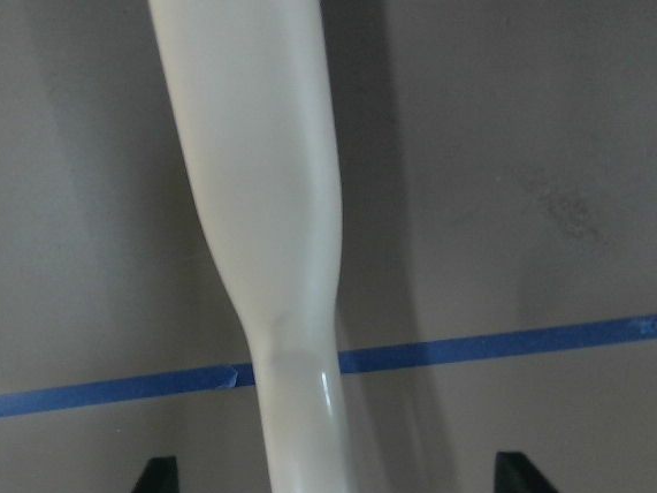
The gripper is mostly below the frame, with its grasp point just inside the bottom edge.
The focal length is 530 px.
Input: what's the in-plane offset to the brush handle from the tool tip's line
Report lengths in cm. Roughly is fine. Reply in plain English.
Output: Go 2 cm left and 11 cm up.
